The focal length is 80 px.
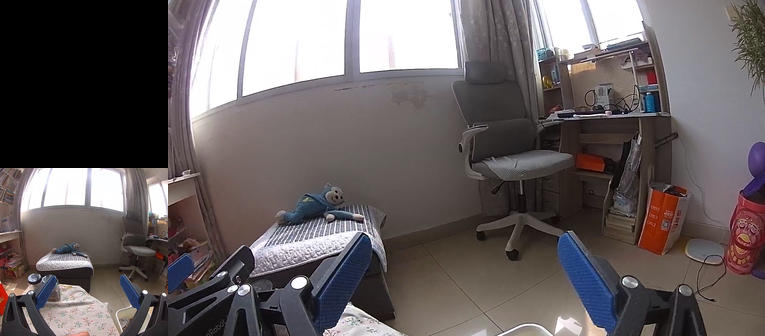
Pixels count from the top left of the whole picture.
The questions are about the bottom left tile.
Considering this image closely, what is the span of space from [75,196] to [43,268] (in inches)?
46.43

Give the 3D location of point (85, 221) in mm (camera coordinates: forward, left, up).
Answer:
(1203, -16, 482)

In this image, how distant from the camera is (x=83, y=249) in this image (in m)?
1.32

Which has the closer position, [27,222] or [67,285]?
[67,285]

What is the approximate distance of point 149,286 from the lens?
30.79 inches

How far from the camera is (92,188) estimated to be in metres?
1.08

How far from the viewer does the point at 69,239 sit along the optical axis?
4.081 ft

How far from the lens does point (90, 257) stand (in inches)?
44.39

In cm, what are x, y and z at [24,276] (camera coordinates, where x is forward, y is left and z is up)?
(99.5, 98.3, -39.4)

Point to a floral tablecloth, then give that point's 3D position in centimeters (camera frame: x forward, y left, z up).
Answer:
(76, 310), at (36.2, 4.5, -32.8)

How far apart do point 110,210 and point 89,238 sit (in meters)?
0.62

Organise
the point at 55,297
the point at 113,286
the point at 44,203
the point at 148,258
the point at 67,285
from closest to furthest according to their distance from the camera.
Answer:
the point at 55,297
the point at 67,285
the point at 113,286
the point at 44,203
the point at 148,258

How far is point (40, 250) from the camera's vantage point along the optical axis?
1.22 meters

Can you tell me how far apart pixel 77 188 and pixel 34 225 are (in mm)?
953

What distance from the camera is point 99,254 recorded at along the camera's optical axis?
1379mm

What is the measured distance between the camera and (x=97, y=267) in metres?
1.42

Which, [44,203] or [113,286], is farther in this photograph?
[44,203]

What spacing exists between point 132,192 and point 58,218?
1.45 meters
